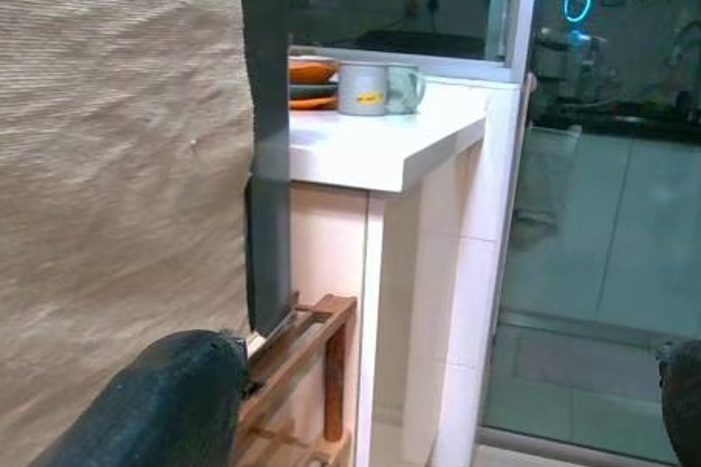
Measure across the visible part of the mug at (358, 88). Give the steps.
Actual size ≈ 7.5 cm
Opposite edges: (338, 88), (388, 90)
Apparent size = sqrt((388 - 338)^2 + (90 - 88)^2) = 50 px
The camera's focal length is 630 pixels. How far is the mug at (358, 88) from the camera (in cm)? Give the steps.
Depth = focal length * actual size / apparent size = 630 * 7.5 / 50 = 94.5 cm
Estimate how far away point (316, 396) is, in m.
0.727
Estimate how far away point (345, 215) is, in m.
0.677
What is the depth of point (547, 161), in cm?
115.5
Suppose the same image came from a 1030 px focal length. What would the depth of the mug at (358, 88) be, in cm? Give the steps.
Depth = focal length * actual size / apparent size = 1030 * 7.5 / 50 = 154.5 cm
